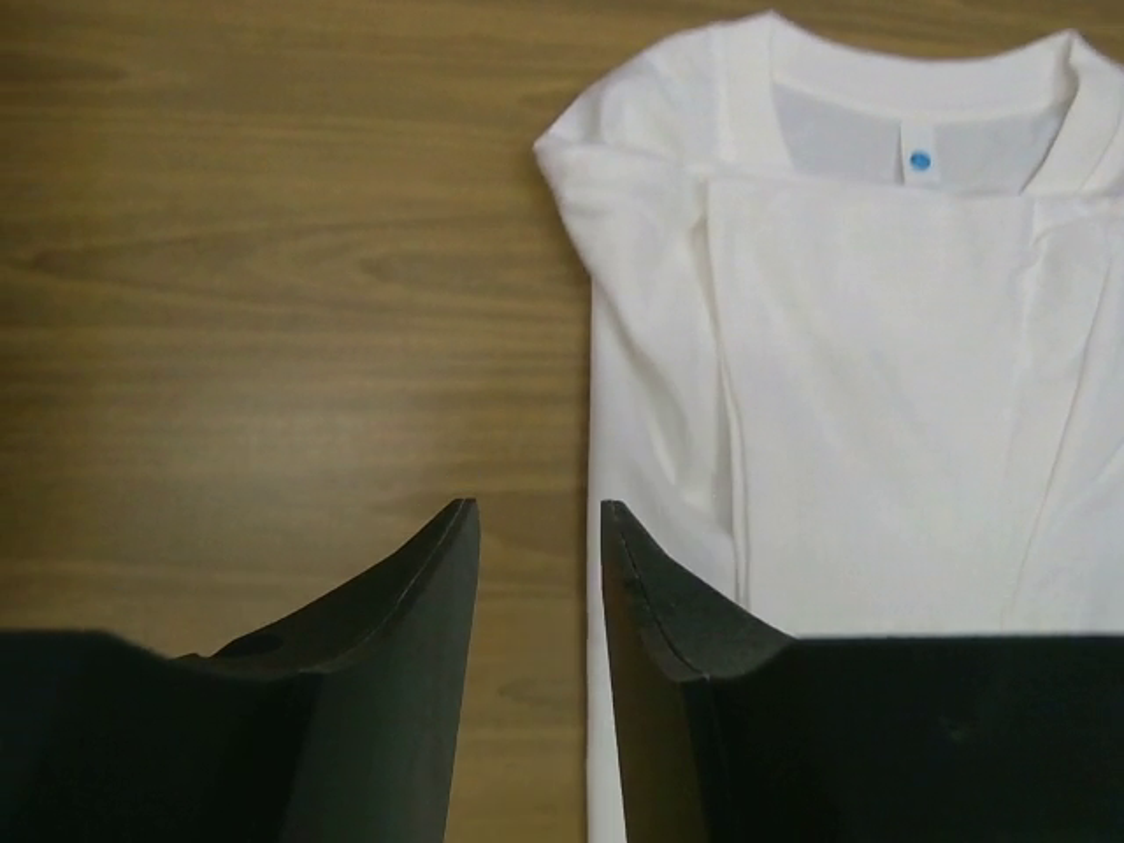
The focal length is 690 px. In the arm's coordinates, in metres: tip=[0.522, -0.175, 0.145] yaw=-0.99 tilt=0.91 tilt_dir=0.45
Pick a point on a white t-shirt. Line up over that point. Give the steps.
White t-shirt: pixel (852, 253)
Where the gripper would land: (502, 485)
Offset right in the picture ~ 0.148 m
Offset up in the picture ~ 0.096 m
Picture right, in the arm's axes = (cos(yaw), sin(yaw)) = (cos(-0.99), sin(-0.99)) = (0.549, -0.836)
Picture up, in the arm's axes = (-sin(yaw), cos(yaw)) = (0.836, 0.549)
Move = offset right * picture right + offset up * picture up = 0.148 * (0.549, -0.836) + 0.096 * (0.836, 0.549) = (0.162, -0.071) m
Target = tip + move = (0.522, -0.175) + (0.162, -0.071) = (0.684, -0.246) m
Distance to move = sqrt(0.162**2 + (-0.071)**2) = 0.177 m
Lined up already (within 0.02 m)? 0.177 >= 0.02, so no
